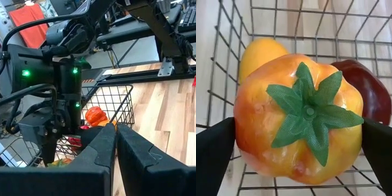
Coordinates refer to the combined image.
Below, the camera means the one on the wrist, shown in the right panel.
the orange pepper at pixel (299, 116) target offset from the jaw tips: 0.004 meters to the left; 0.017 meters up; 0.020 meters back
